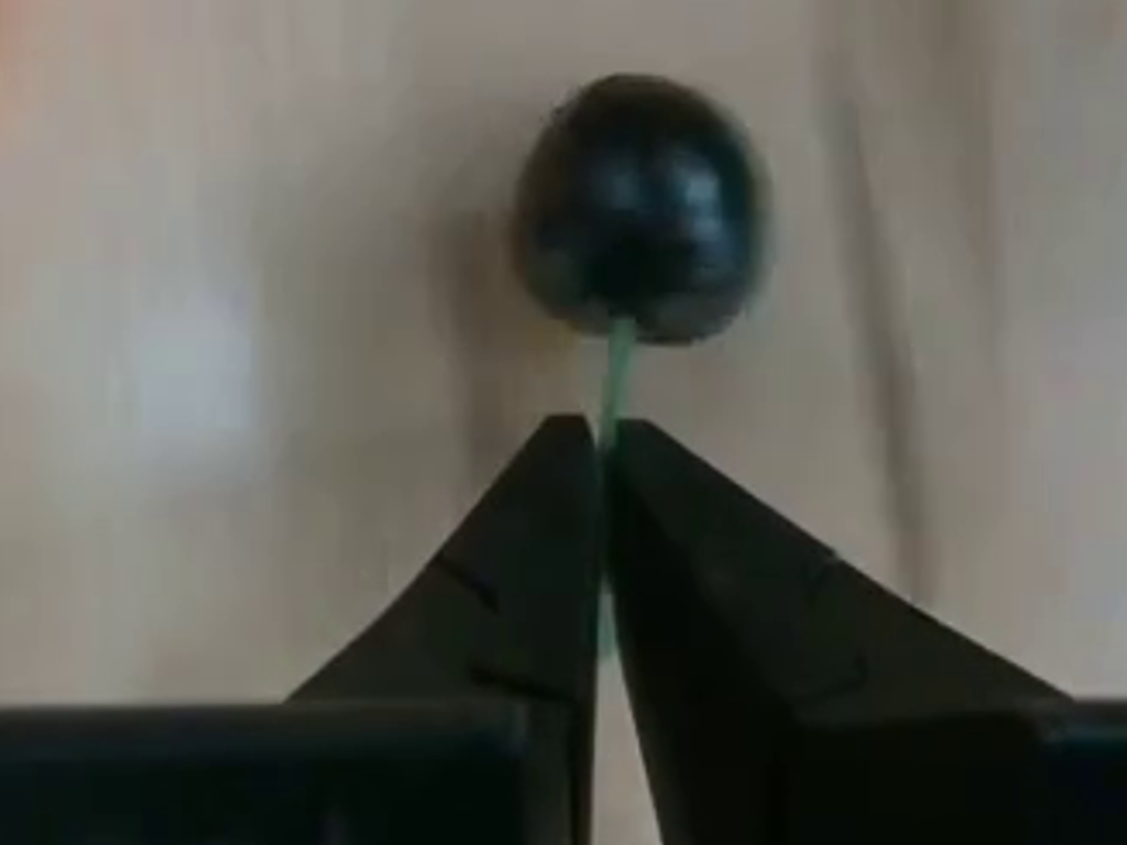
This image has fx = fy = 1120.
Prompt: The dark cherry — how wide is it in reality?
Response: approximately 24 mm

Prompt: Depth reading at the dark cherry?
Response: approximately 104 mm

